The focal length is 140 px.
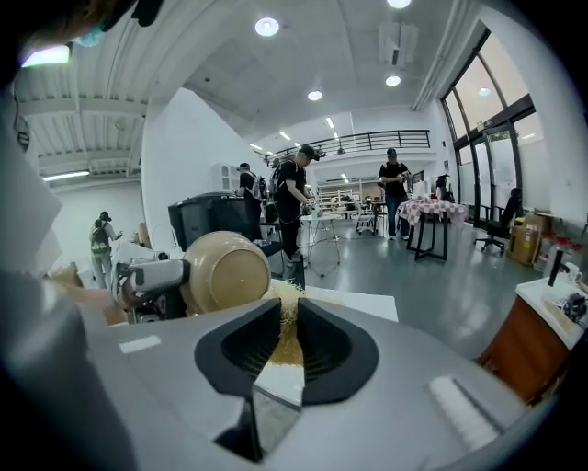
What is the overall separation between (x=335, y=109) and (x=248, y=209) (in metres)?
6.40

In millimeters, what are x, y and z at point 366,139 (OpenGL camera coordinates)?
(3205, 3842, -4896)

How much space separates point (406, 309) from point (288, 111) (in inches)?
295.74

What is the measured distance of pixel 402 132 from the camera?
13.093ft

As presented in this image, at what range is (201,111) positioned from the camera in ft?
7.35

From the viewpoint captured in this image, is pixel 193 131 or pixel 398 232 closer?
pixel 193 131

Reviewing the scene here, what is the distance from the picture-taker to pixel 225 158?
2.96 meters

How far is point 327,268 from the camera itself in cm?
178.1

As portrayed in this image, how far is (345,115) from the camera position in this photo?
5.16m

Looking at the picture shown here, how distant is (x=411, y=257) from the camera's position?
1653 millimetres

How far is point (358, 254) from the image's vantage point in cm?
207.3

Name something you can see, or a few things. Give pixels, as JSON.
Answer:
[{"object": "scrubber", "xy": [288, 322]}]

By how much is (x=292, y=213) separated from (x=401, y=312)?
143.1 cm

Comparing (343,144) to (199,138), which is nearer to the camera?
(199,138)

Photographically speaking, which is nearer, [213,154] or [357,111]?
[213,154]

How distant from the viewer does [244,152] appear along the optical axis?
3.53m

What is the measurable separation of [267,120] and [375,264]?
744.1cm

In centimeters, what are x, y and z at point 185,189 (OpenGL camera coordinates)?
(-191.6, 74.0, -212.9)
